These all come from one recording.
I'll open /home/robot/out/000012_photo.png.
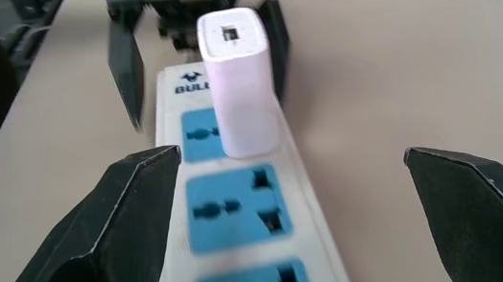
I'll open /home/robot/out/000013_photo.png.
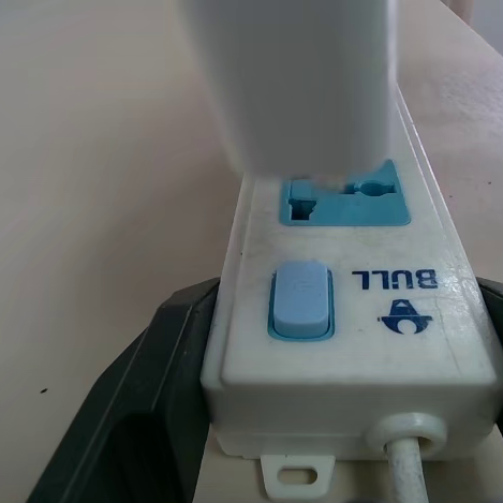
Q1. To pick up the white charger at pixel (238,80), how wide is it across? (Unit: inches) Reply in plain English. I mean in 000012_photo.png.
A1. About 1.0 inches, judging by the image.

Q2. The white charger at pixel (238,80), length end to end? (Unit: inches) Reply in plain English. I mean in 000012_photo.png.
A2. 2.4 inches or so.

